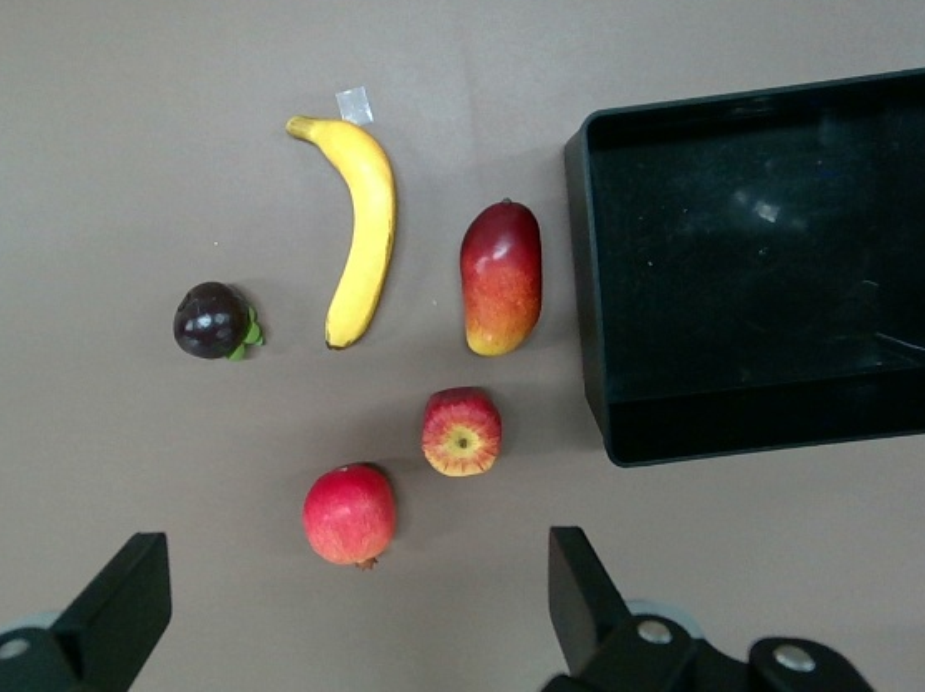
Query: What distance along the pointing axis separates the jaws from the fruit located at (500, 244)? Roughly is fine.
Result: I'd say 32 cm.
Query: Find: distance between gripper tips and the banana. Roughly is fine.
Result: 38 cm, roughly.
Query: vertical offset of the fruit located at (500, 244) from the tool axis in the end effector's frame? Roughly is fine.
Result: Estimate: 8 cm up.
Query: Is the fruit located at (500, 244) left or right of the gripper, and by how much? Roughly is fine.
Result: It comes to 8 cm to the right.
Query: Tell me if the apple located at (462, 422) is further right than the fingers.
Result: yep
Query: how far is the apple located at (462, 422) in front of gripper along the direction its pointing
Roughly is fine.
Result: 33 cm forward.
